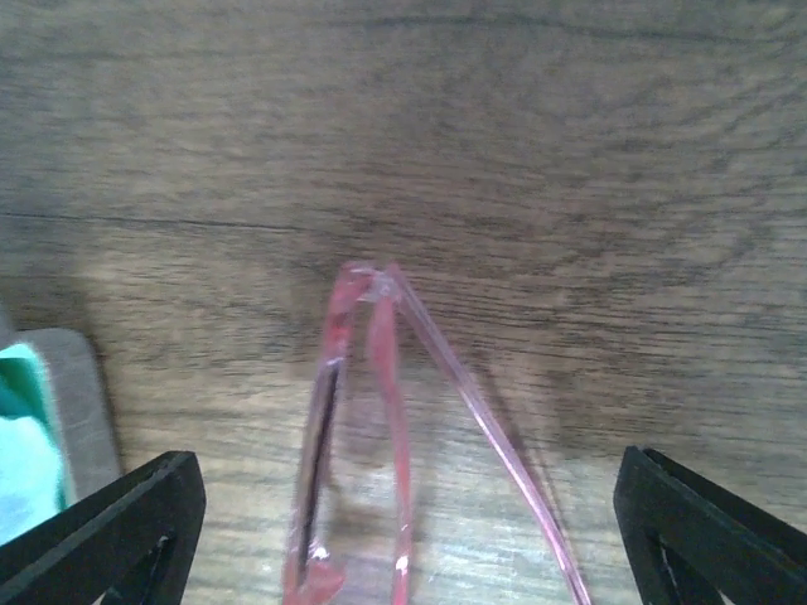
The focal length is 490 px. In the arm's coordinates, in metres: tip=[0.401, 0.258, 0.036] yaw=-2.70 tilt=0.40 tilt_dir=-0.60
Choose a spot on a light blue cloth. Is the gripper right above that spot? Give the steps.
Light blue cloth: at (29, 453)
Going straight down, the gripper lands at: (426, 442)
Gap right in the image ≈ -0.104 m
Gap up in the image ≈ -0.008 m
Image right, in the arm's axes = (cos(yaw), sin(yaw)) = (cos(-2.70), sin(-2.70)) = (-0.904, -0.427)
Image up, in the arm's axes = (-sin(yaw), cos(yaw)) = (0.427, -0.904)
Move = gap right × image right + gap up × image up = -0.104 × (-0.904, -0.427) + (-0.008) × (0.427, -0.904) = (0.091, 0.052) m
Goal = tip + move = (0.401, 0.258) + (0.091, 0.052) = (0.492, 0.310) m
Length of the move = √(0.091² + 0.052²) = 0.105 m
Lined up (within 0.02 m)? 0.105 ≥ 0.02, so no
